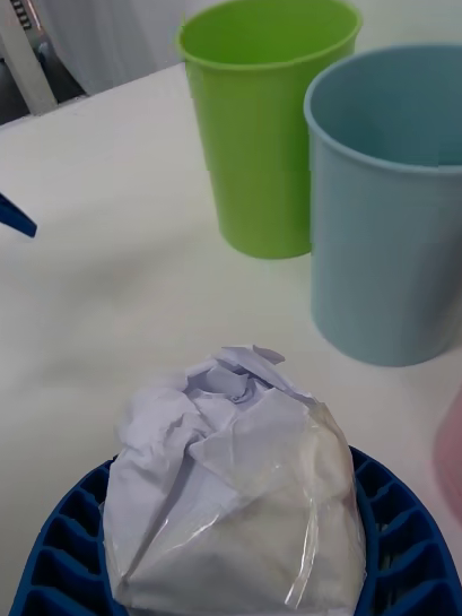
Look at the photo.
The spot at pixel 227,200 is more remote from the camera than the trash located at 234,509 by 405 mm.
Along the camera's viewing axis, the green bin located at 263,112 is 378 mm out.
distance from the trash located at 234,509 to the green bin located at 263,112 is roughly 360 mm
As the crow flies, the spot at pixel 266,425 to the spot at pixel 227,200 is 416 mm.
